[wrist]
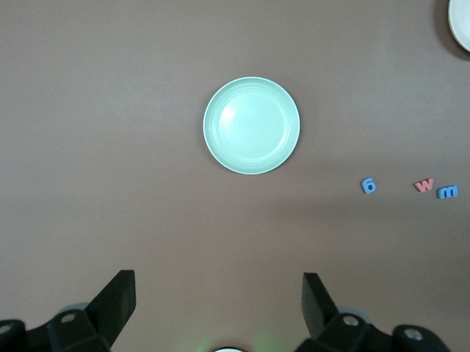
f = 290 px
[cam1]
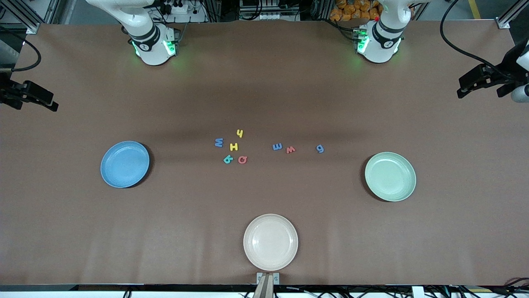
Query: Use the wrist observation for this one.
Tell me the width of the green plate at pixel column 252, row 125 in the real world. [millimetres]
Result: 201
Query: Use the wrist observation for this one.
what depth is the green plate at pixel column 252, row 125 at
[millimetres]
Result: 608
